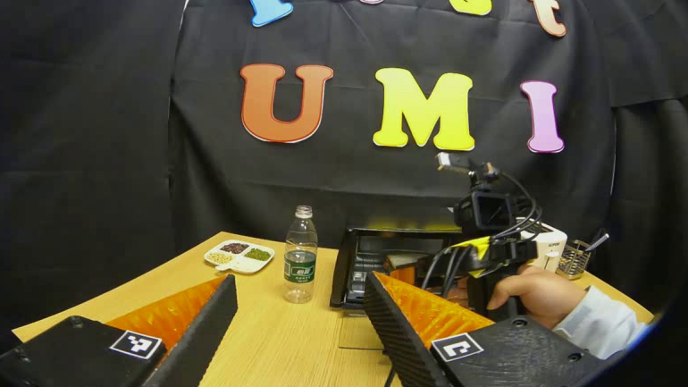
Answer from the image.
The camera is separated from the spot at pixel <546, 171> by 802 millimetres.
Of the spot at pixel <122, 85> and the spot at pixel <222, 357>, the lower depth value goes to the spot at pixel <222, 357>.
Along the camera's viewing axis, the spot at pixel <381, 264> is 615 millimetres out.
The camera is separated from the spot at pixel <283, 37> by 821 millimetres.
